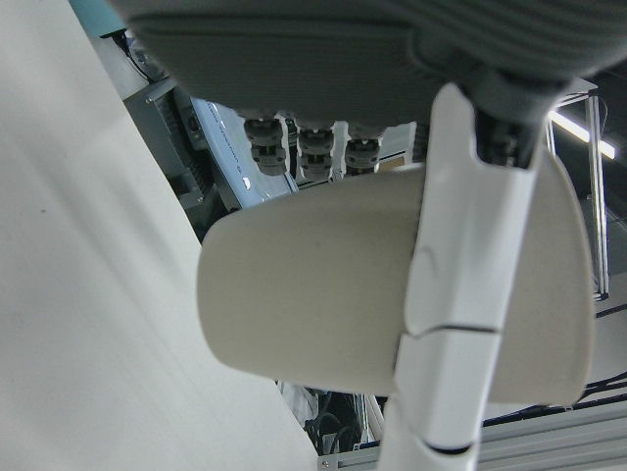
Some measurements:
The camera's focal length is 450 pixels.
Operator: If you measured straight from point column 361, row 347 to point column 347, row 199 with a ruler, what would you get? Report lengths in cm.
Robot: Just about 3.7 centimetres.
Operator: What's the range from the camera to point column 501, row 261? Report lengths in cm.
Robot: That's 7.9 centimetres.
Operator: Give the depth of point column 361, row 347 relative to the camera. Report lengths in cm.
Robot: Estimated at 11.0 centimetres.
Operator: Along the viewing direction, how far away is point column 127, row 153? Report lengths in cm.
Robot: 32.8 centimetres from the camera.
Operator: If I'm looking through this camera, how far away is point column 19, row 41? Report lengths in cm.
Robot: About 25.5 centimetres.
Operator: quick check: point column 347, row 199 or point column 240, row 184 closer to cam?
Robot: Point column 347, row 199 is nearer.
